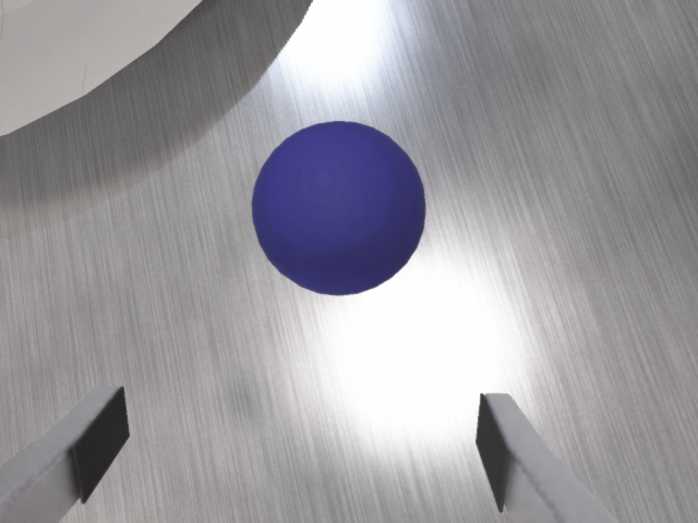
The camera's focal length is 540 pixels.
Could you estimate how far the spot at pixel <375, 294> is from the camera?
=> about 143 millimetres
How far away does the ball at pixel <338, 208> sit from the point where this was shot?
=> about 108 millimetres
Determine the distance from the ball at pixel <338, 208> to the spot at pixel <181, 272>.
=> about 65 millimetres
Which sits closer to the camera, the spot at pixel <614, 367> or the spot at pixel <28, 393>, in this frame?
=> the spot at pixel <614, 367>
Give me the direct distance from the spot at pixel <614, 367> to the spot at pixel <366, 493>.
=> about 67 millimetres
